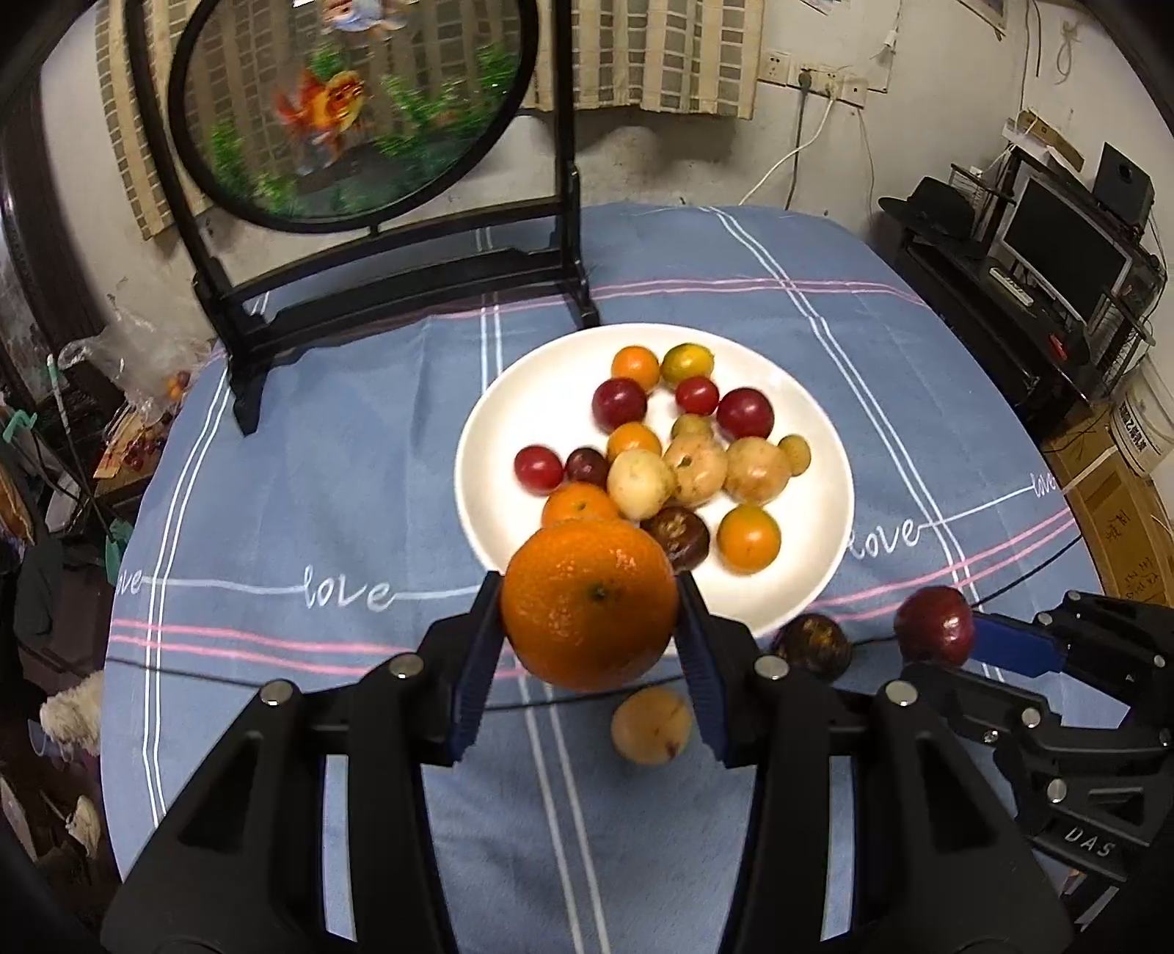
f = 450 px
Along the camera's depth axis, is the cherry tomato at <536, 465> farther or closer than the large orange mandarin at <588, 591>? Answer: farther
Does moving the white plate at <540, 402> to where the large orange mandarin is mean moving it farther from the camera or closer to the camera? Answer: closer
Does the large orange mandarin have a width smaller than 0.02 m? Write 1 for yes and 0 for no. Answer: 0
is the white plate at <540, 402> down or up from the large orange mandarin in the photo? one word answer Answer: up
